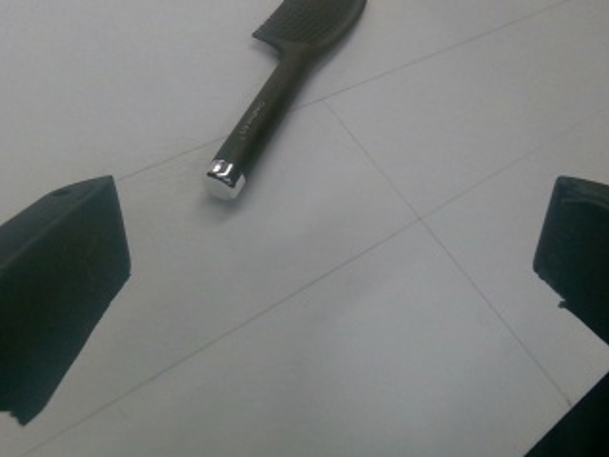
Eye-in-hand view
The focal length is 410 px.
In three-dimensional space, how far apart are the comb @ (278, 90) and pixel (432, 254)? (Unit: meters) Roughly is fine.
around 0.12m
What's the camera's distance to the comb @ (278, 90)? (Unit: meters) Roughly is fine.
around 0.22m
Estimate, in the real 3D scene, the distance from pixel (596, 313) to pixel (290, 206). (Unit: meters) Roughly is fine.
around 0.15m
